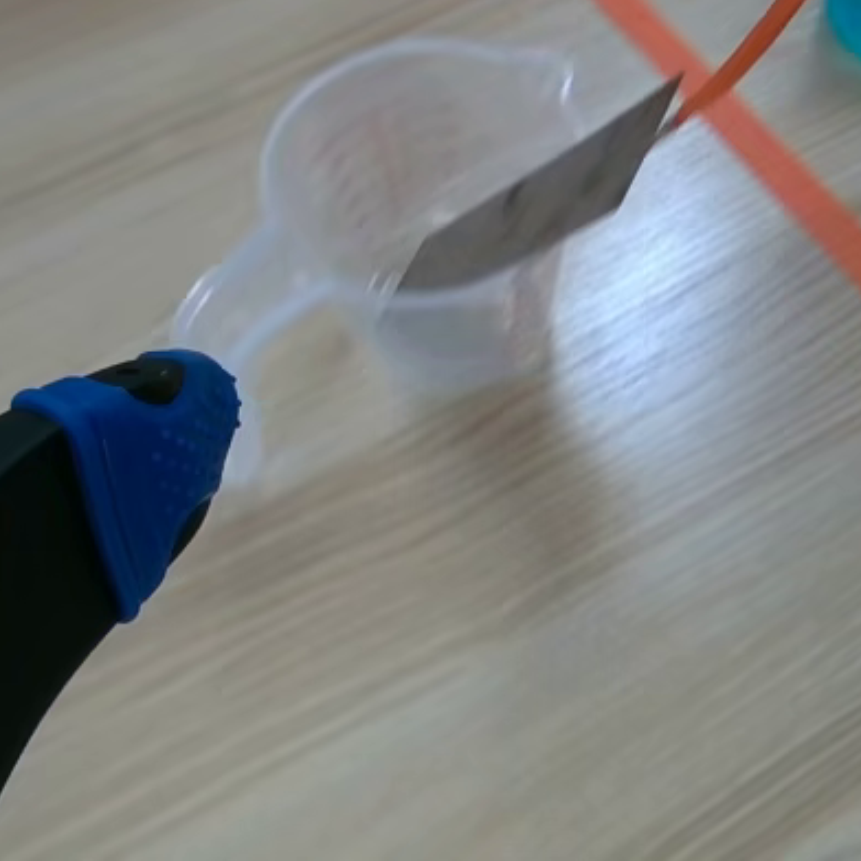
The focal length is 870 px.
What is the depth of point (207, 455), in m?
0.103
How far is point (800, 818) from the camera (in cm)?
23.9
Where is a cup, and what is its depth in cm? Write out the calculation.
Location: (418, 126)
Endpoints: (321, 76), (445, 393)
Span in pixels = sqrt((445 - 321)^2 + (393 - 76)^2) = 340 px
True span: about 11.3 cm
Depth = focal length * true span / span in pixels = 870 * 11.3 / 340 = 28.9 cm
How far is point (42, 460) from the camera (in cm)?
7.9
